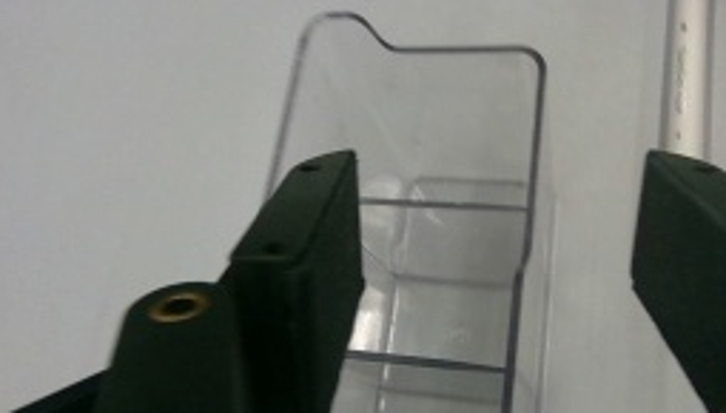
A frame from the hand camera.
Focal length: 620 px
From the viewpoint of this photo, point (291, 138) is 6 inches away.
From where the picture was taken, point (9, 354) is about 11 inches away.
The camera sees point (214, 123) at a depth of 12 inches.
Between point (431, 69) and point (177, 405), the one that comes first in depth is point (177, 405).
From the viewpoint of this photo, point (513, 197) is 9 inches away.
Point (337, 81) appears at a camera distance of 7 inches.
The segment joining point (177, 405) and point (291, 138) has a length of 4 inches.
